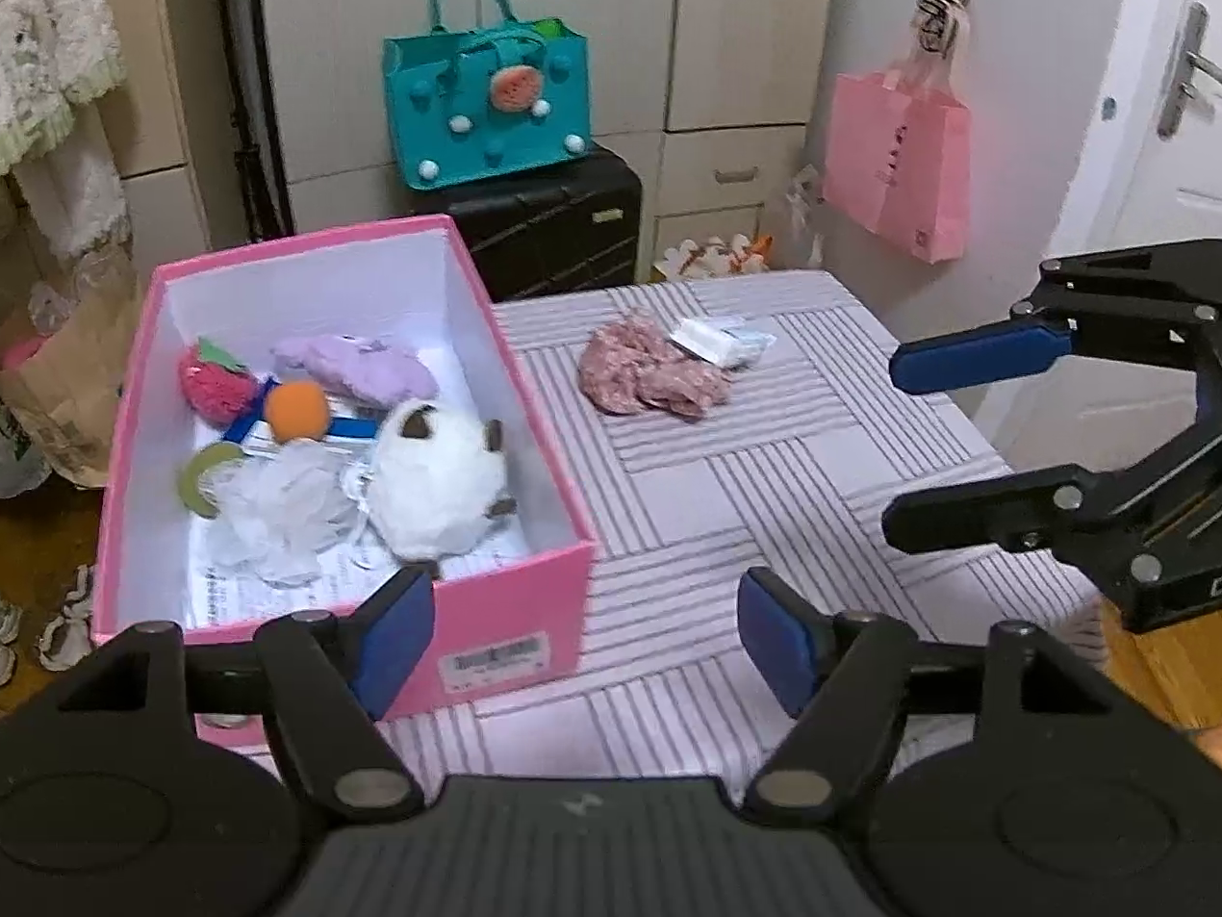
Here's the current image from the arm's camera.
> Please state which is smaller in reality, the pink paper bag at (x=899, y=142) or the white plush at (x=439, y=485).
the white plush
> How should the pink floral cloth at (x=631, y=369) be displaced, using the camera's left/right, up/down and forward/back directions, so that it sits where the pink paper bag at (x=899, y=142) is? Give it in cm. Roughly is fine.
right: 50 centimetres; up: 43 centimetres; forward: 58 centimetres
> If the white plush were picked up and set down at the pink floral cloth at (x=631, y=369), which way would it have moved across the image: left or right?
right
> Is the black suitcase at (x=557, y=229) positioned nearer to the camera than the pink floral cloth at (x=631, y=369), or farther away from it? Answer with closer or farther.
farther
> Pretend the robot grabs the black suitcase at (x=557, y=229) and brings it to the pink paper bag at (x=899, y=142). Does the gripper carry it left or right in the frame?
right
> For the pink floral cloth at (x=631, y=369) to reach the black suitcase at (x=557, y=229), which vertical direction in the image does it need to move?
up
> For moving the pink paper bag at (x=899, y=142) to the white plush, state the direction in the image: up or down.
down
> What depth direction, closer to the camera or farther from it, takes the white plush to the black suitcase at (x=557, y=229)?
farther
